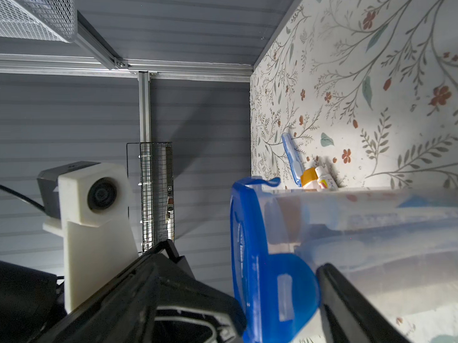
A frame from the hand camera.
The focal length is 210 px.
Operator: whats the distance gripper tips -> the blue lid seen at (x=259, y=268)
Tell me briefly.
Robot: Straight-line range from the fingertips to the blue lid seen at (x=259, y=268): 16 millimetres.
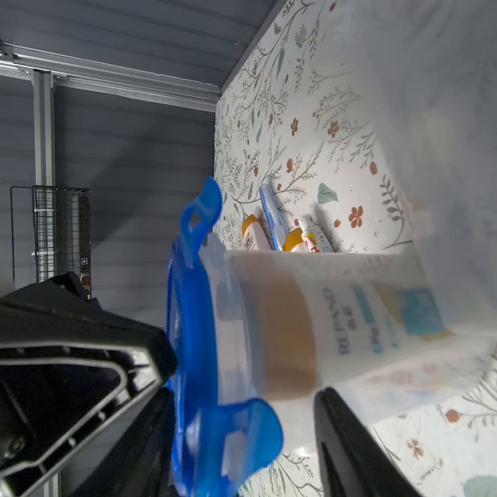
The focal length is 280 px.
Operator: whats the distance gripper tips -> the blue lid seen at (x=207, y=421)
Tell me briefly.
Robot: Straight-line range from the fingertips to the blue lid seen at (x=207, y=421): 22 millimetres.
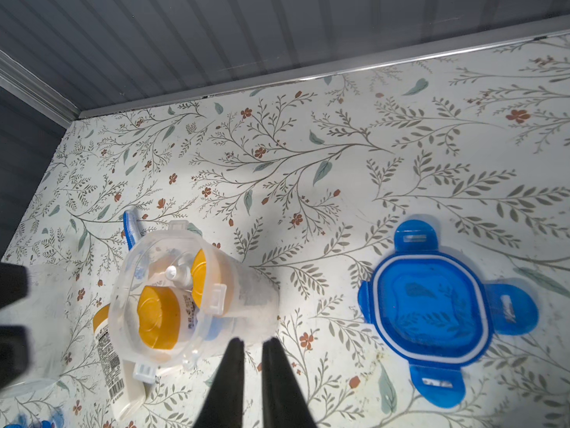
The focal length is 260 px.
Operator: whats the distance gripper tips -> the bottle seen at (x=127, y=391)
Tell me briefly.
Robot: Straight-line range from the fingertips to the bottle seen at (x=127, y=391): 262 millimetres.
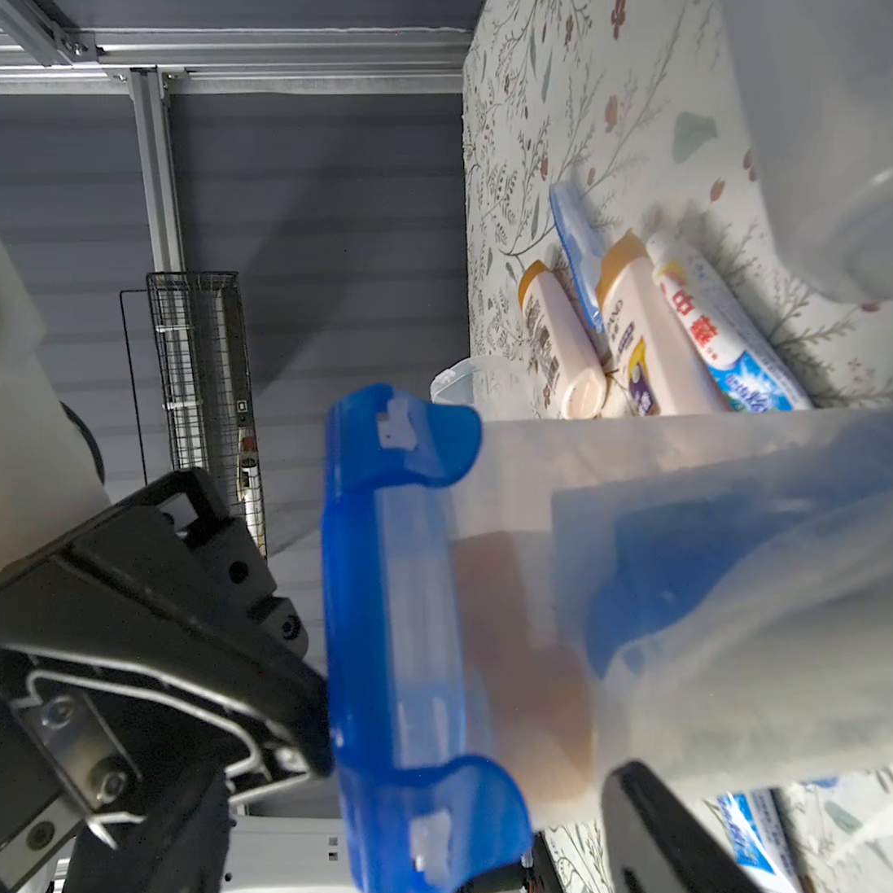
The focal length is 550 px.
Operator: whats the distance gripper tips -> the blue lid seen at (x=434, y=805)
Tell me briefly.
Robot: Straight-line range from the fingertips to the blue lid seen at (x=434, y=805): 18 millimetres.
